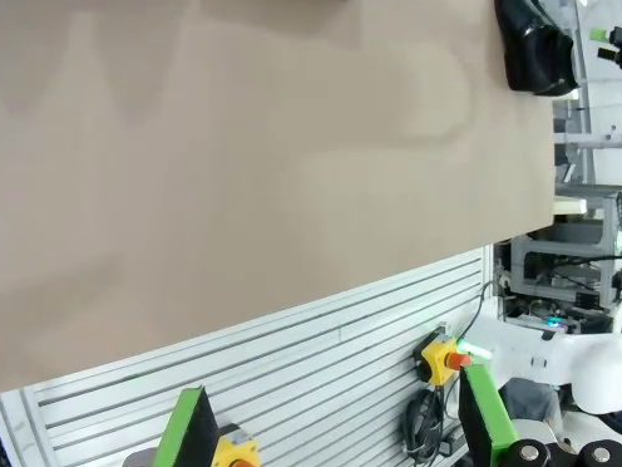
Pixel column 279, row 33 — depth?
17.5 inches from the camera.
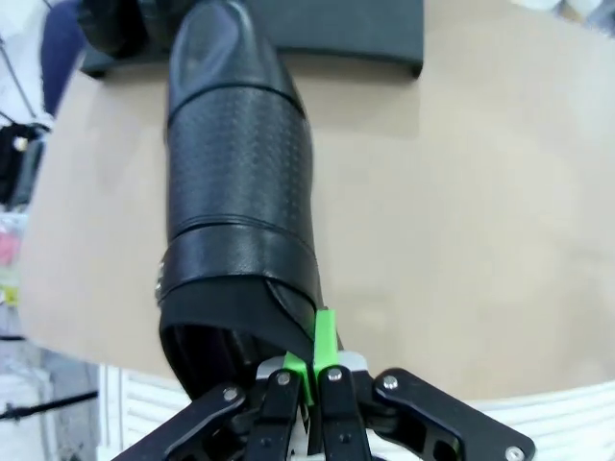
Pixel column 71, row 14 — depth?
25.8 inches from the camera.
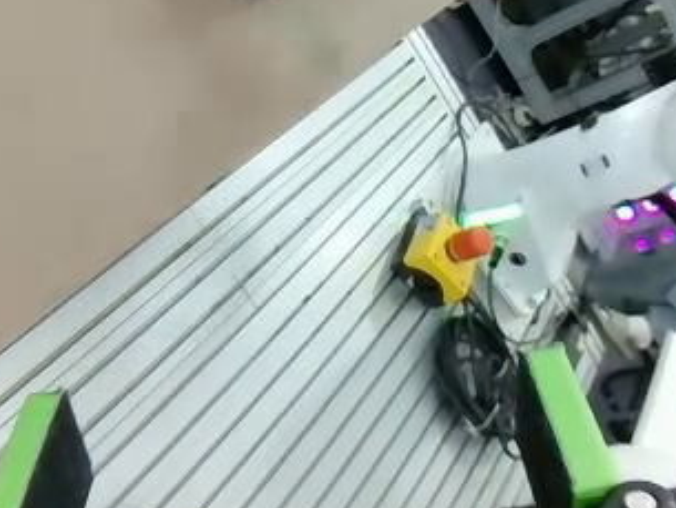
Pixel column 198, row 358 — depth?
27.6 inches from the camera.
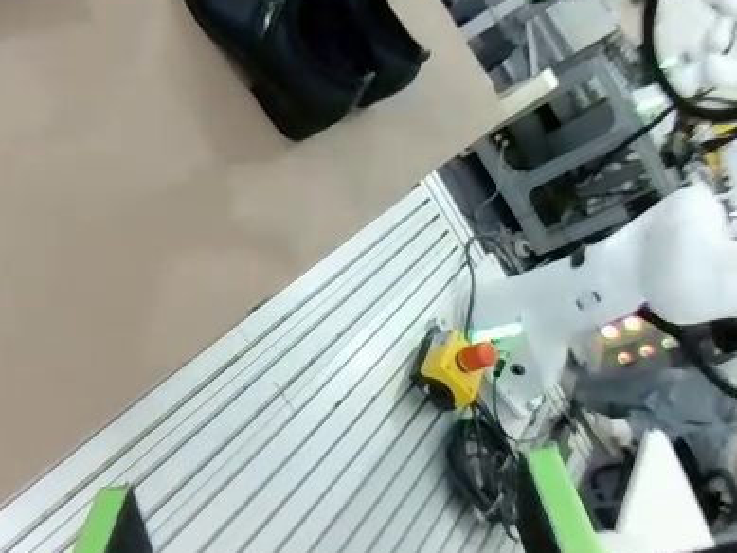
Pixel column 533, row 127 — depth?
116.9 inches from the camera.
